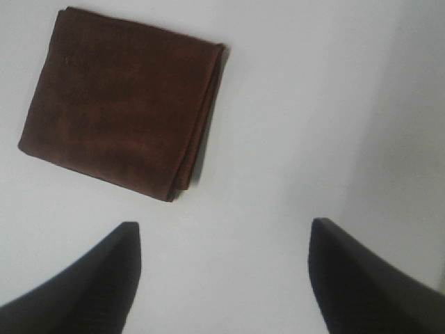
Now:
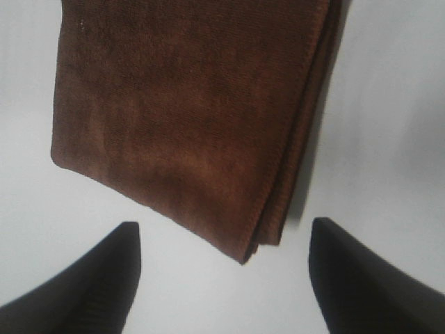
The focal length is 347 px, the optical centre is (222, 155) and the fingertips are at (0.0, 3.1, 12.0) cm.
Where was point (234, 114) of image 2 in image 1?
[164, 115]
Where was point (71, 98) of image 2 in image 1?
[47, 105]
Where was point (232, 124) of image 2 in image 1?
[162, 121]
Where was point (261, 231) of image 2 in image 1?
[178, 180]
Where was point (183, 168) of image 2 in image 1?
[128, 148]
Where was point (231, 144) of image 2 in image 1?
[161, 132]
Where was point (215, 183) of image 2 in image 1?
[149, 155]
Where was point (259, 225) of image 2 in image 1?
[176, 176]
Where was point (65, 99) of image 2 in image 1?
[41, 106]
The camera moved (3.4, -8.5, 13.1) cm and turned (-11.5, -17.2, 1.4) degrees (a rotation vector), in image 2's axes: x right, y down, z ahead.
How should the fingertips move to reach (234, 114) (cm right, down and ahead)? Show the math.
In image 1: (164, 115)
Lens distortion: small
With the camera's turn undone = (164, 115) rotated by (11.5, 17.2, -1.4) degrees = (267, 42)
Parallax in y = 42 - 114 = -72 px
Pixels from centre = 42 - 155 = -113 px
Depth = (focal length * move down - pixels from centre * move ahead) / parallax = (347 * (-8.5) - (-113) * 13.1) / (-72) = (-2949.5 - (-1480.3)) / (-72) = -1469.2 / (-72) = 20.4 cm
Right of the camera = (x - centre x) * depth / focal length = (234 - 222) * 20.4 / 347 = 0.7 cm
Down from the camera = (y - centre y) * depth / focal length = (114 - 155) * 20.4 / 347 = -2.4 cm
From the fingertips = (right, down, depth) - fingertips = (0.7, -2.4, 20.4) - (0.0, 3.1, 12.0) = (0.7, -5.5, 8.4) cm
Is that point where the fingertips would close? no
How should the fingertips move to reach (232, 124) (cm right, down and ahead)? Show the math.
In image 1: (162, 121)
Lens distortion: small
With the camera's turn undone = (162, 121) rotated by (11.5, 17.2, -1.4) degrees = (265, 49)
Parallax in y = 49 - 124 = -75 px
Pixels from centre = 49 - 155 = -106 px
Depth = (focal length * move down - pixels from centre * move ahead) / parallax = (347 * (-8.5) - (-106) * 13.1) / (-75) = (-2949.5 - (-1388.6)) / (-75) = -1560.9 / (-75) = 20.8 cm
Right of the camera = (x - centre x) * depth / focal length = (232 - 222) * 20.8 / 347 = 0.6 cm
Down from the camera = (y - centre y) * depth / focal length = (124 - 155) * 20.8 / 347 = -1.9 cm
From the fingertips = (right, down, depth) - fingertips = (0.6, -1.9, 20.8) - (0.0, 3.1, 12.0) = (0.6, -5.0, 8.8) cm
Is that point where the fingertips would close? no
